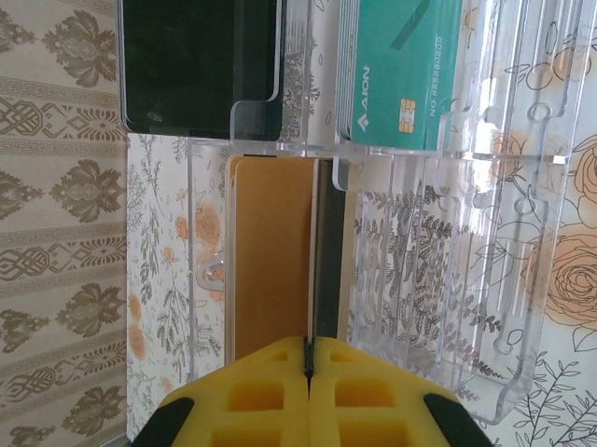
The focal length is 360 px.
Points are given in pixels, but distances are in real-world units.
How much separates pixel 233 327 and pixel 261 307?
0.011 m

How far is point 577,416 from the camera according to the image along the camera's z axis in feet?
0.470

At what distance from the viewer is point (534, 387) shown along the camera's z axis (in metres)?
0.152

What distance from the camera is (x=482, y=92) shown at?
0.498 feet

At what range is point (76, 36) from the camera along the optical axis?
345 mm

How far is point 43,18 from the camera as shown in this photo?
0.323 m

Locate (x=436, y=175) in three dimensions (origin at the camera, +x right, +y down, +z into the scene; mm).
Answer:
(62, -23, 168)

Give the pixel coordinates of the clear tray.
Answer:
(485, 279)

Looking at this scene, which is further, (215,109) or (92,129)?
(92,129)

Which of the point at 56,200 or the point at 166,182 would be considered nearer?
the point at 166,182

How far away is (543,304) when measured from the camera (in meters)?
0.147

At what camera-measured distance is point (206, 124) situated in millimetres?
122

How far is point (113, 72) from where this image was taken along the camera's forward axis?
1.234ft

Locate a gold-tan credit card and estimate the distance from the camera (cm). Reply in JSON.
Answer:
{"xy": [275, 251], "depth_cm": 12.4}

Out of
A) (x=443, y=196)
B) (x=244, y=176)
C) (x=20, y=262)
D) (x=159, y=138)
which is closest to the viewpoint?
(x=244, y=176)

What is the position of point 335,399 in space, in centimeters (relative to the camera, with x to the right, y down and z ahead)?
(0.6, 3.2, 6.7)

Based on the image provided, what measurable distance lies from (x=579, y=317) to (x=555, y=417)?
45 millimetres

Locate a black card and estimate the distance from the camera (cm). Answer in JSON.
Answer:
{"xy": [200, 64], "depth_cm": 11.9}

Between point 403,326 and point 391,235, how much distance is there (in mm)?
48

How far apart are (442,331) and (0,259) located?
15.57 inches

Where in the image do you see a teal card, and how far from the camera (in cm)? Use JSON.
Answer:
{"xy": [401, 74], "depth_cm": 11.7}
